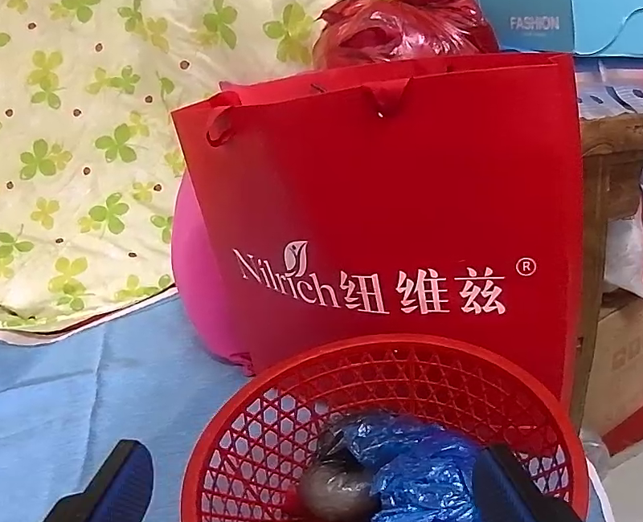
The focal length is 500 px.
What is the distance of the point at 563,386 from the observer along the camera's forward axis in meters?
0.36

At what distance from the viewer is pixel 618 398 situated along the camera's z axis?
842mm

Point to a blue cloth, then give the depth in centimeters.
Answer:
(43, 387), 68.3 centimeters

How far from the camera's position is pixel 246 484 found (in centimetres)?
32.4

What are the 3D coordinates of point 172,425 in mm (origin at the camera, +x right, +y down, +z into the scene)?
(-175, 190, 536)

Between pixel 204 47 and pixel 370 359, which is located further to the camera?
pixel 204 47

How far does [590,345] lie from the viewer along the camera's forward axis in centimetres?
65.3

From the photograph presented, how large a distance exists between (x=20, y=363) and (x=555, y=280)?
2.885ft

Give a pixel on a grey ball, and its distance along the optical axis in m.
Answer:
(337, 491), 0.284 m

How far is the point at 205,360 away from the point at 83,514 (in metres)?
0.59

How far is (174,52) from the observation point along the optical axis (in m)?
0.86

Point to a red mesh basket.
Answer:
[268,427]

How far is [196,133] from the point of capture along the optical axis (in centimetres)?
41.0

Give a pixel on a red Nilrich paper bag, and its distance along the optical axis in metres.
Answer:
(397, 218), 0.331 metres

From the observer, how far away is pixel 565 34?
0.47 meters

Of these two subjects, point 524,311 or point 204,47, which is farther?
point 204,47

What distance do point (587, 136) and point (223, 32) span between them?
0.60 metres

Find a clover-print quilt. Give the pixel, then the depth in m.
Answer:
[75, 50], 0.997 m

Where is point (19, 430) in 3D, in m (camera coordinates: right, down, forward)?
(-0.439, 0.236, 0.588)

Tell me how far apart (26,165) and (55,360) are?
0.54 m

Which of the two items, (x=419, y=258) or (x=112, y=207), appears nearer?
(x=419, y=258)

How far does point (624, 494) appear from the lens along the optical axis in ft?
2.40

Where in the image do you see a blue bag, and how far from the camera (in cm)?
[413,483], 23.3 cm
